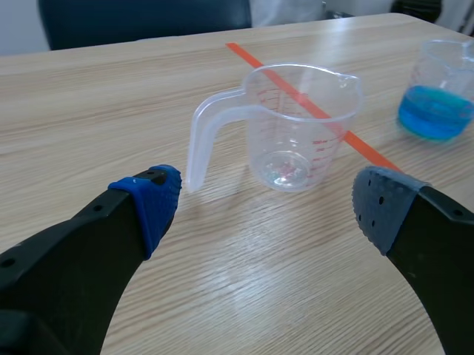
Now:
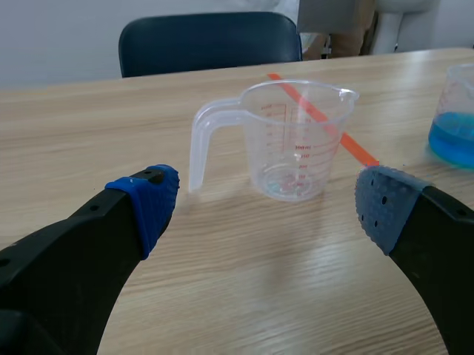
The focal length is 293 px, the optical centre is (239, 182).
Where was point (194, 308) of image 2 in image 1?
[234, 322]
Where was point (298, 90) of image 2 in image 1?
[295, 74]
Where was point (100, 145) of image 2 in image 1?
[59, 142]
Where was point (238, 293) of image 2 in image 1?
[272, 296]
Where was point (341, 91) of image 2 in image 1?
[343, 76]
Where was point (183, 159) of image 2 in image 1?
[165, 153]
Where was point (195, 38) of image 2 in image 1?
[136, 0]
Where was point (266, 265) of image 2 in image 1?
[290, 262]
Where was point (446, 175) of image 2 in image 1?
[419, 148]
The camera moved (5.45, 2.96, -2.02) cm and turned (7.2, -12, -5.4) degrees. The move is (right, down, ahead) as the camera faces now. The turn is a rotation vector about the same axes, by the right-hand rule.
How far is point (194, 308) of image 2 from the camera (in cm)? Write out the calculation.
In image 1: (234, 322)
Lens distortion: small
Corrected for the turn = (234, 322) rotated by (-7.2, 12, 5.4) degrees = (282, 375)
Disparity in x = 282 - 194 = 88 px
Pixels from centre = 282 - 239 = 43 px
Depth = (focal length × move right - pixels from centre × move ahead) / disparity = (293 × 5.45 - 43 × (-2.02)) / 88 = (1596.85 - (-86.86)) / 88 = 1683.71 / 88 = 19.1 cm
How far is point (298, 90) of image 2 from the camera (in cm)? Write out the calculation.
In image 1: (295, 74)
Lens distortion: small
Corrected for the turn = (295, 74) rotated by (-7.2, 12, 5.4) degrees = (368, 117)
Disparity in x = 368 - 298 = 70 px
Pixels from centre = 368 - 239 = 129 px
Depth = (focal length × move right - pixels from centre × move ahead) / disparity = (293 × 5.45 - 129 × (-2.02)) / 70 = (1596.85 - (-260.58)) / 70 = 1857.43 / 70 = 26.5 cm
